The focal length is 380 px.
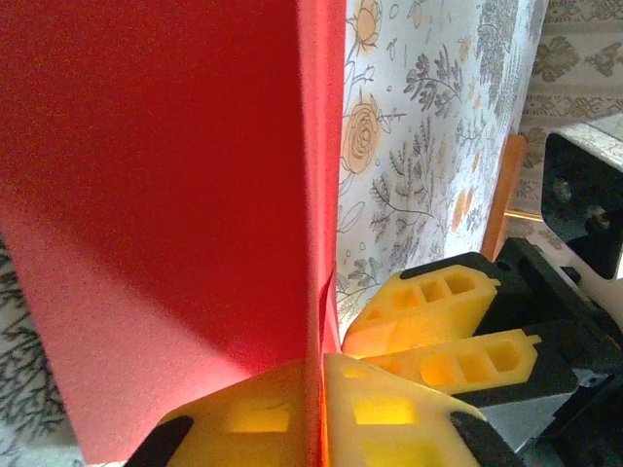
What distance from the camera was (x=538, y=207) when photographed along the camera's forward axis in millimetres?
665

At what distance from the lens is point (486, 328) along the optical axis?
0.514 ft

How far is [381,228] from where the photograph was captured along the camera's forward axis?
0.601ft

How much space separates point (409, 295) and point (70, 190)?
130 mm

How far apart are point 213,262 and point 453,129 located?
219 millimetres

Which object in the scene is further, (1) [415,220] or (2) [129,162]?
(1) [415,220]

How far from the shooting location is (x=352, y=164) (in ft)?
0.47

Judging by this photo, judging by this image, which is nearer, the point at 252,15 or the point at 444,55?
the point at 252,15

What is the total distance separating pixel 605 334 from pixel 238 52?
0.14 meters

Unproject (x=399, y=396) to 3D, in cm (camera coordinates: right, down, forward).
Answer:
(1.6, 3.0, 7.0)

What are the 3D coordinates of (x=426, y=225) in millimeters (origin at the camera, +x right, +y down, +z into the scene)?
(75, -6, 254)

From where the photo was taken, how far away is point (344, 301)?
16.4 cm

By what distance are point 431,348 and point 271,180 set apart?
85mm

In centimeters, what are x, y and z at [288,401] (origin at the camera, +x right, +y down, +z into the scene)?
(-0.5, 3.1, 6.9)

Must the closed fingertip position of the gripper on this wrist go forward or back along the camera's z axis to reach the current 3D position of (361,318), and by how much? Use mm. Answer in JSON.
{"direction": "forward", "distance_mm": 58}

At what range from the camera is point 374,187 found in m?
0.17

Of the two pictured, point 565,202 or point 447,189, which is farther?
point 447,189

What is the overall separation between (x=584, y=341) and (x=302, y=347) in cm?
9.3

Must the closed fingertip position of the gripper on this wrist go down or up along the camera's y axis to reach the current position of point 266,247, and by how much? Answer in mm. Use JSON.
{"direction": "up", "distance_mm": 31}

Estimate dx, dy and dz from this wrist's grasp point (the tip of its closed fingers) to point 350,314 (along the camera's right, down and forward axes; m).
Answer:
(0.015, 0.003, 0.081)

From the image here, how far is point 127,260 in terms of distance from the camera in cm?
7.0

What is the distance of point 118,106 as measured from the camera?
0.199 feet

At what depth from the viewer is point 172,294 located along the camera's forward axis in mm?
80

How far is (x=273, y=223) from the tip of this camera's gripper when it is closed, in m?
0.04

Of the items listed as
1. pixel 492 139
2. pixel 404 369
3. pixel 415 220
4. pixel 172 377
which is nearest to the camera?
pixel 172 377

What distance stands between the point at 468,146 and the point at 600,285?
0.19 m

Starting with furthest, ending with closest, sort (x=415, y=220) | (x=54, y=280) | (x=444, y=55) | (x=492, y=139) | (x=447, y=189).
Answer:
(x=492, y=139) > (x=447, y=189) > (x=415, y=220) > (x=444, y=55) > (x=54, y=280)
